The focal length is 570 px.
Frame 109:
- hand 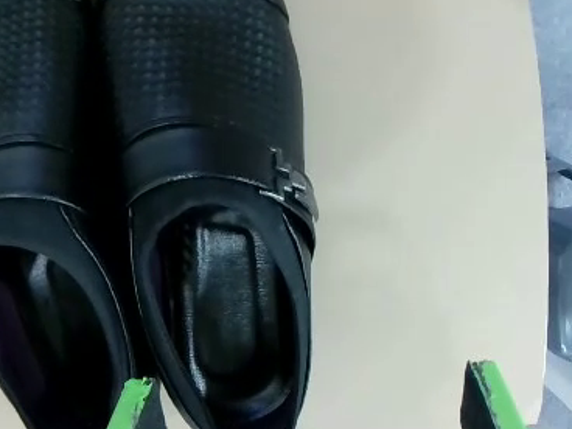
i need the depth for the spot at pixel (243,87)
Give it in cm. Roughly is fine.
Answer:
22
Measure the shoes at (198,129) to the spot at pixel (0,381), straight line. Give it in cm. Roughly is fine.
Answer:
13
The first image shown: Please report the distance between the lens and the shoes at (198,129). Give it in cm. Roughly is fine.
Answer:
21
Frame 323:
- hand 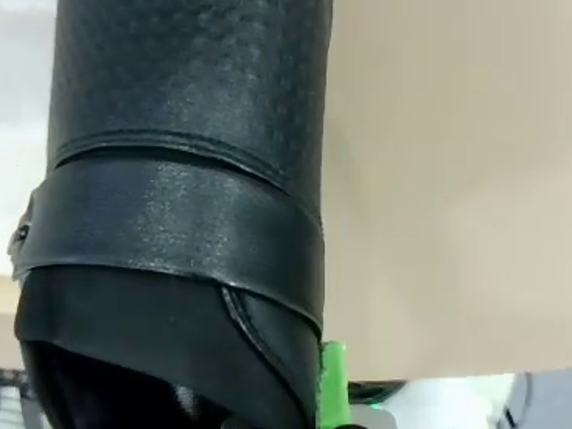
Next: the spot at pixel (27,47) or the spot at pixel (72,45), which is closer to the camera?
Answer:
spot at pixel (72,45)
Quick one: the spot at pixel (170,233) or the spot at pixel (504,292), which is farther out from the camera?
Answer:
spot at pixel (504,292)
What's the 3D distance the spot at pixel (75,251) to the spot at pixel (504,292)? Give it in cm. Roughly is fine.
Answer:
41
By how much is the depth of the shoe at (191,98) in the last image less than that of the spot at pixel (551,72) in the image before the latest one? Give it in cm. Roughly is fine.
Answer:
107
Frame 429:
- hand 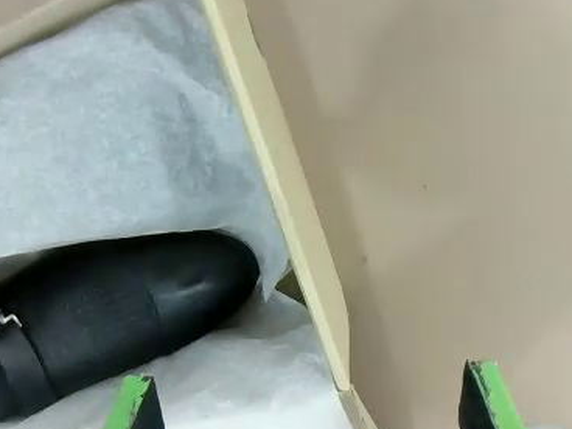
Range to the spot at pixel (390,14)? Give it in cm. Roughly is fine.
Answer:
30
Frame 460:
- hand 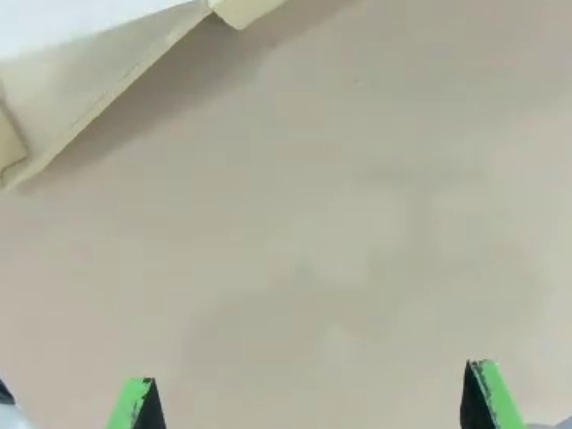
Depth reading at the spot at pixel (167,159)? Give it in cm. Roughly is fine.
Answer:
38
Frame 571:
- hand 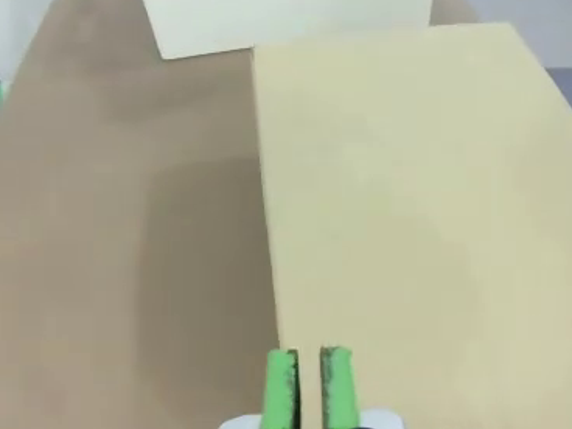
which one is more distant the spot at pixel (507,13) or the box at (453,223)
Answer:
spot at pixel (507,13)
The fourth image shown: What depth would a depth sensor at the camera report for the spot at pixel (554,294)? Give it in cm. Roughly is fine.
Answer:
37
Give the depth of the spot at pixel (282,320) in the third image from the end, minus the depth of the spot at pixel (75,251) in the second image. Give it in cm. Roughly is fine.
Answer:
21
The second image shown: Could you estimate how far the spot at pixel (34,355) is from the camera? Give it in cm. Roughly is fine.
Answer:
10
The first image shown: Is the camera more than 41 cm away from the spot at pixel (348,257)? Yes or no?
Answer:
no
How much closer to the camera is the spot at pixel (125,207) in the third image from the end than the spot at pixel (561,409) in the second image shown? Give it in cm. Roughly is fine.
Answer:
137
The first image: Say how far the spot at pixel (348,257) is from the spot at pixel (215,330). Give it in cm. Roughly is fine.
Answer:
9
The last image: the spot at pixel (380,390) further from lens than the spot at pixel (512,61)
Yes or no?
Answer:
no
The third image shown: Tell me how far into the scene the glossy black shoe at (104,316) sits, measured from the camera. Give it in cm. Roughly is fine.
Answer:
27
